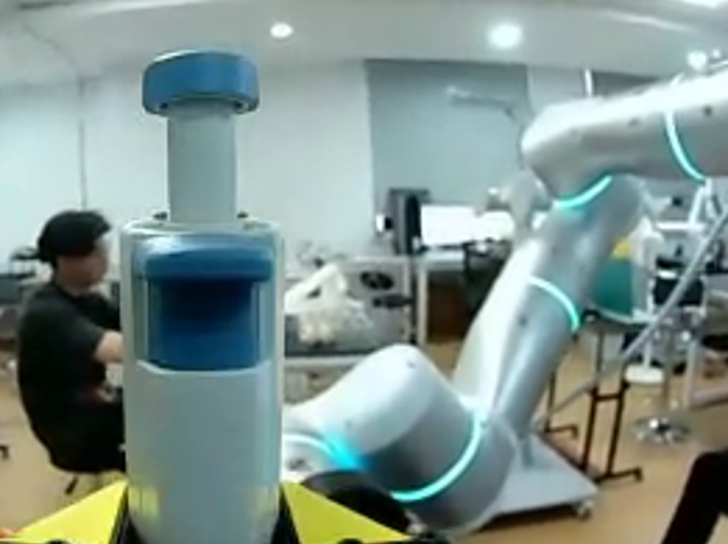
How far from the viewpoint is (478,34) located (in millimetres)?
4603

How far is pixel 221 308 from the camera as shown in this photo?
0.08 meters

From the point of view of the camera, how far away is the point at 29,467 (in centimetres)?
236.0

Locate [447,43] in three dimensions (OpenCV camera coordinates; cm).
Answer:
(80.0, -192.5, 482.6)

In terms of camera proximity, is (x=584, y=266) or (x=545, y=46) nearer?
(x=584, y=266)

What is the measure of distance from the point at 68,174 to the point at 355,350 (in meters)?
4.16

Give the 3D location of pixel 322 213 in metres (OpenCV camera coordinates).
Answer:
(-0.371, -0.525, 5.340)

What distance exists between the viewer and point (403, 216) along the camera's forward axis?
525.5cm

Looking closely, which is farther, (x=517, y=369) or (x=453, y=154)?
(x=453, y=154)

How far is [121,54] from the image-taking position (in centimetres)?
434.3

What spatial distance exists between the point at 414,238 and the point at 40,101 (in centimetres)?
363.3

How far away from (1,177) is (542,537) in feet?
17.08

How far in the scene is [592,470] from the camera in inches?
96.74

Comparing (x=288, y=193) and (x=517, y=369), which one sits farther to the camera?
(x=288, y=193)

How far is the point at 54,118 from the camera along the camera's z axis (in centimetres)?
474.1

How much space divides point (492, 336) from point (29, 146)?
5358 mm

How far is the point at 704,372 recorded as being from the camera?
3.90 metres

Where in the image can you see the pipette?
(199, 408)
